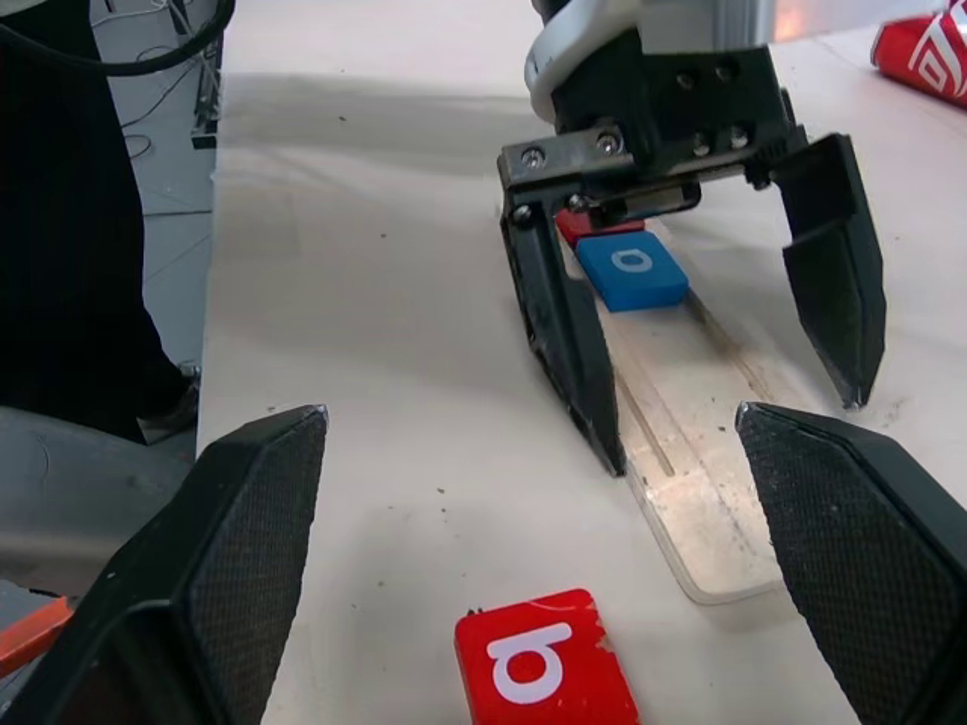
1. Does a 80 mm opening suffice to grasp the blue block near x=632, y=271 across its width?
yes
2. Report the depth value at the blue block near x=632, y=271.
about 0.202 m
